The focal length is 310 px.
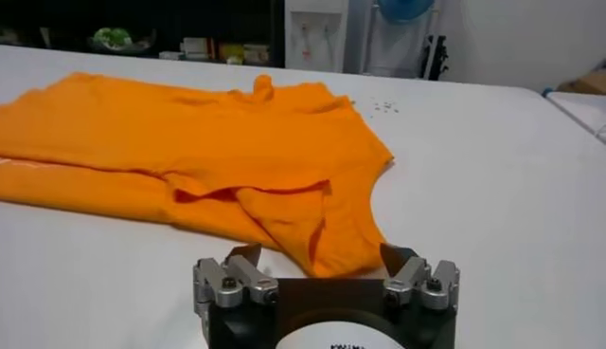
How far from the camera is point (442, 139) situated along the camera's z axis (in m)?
0.406

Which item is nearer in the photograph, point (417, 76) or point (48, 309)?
point (48, 309)

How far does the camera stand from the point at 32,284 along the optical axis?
0.702ft

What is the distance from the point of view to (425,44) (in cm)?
171.9

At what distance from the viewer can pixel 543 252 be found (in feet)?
0.828

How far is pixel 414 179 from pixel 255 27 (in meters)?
1.778

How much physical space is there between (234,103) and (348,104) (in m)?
0.172

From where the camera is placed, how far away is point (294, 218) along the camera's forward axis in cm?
26.6

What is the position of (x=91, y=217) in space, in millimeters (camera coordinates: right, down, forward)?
(-187, 34, 269)

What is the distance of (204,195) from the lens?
0.958 feet

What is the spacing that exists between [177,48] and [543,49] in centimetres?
211.1

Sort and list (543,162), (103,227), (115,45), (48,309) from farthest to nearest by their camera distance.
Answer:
1. (115,45)
2. (543,162)
3. (103,227)
4. (48,309)

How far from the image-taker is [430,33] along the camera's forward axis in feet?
5.564

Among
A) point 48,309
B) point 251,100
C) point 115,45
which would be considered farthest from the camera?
point 115,45

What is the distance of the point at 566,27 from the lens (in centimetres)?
161.9

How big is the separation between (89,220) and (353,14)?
1795 millimetres

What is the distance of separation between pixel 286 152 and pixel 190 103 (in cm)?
20.2

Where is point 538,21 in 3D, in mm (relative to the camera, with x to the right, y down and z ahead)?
(1210, -815, 1623)

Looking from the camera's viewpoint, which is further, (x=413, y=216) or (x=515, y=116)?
(x=515, y=116)

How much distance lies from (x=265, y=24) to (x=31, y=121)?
1620mm

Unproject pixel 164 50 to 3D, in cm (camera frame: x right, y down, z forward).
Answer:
(-89.1, -79.4, 195.0)

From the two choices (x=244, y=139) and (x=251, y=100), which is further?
(x=251, y=100)

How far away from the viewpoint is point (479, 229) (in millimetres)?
272
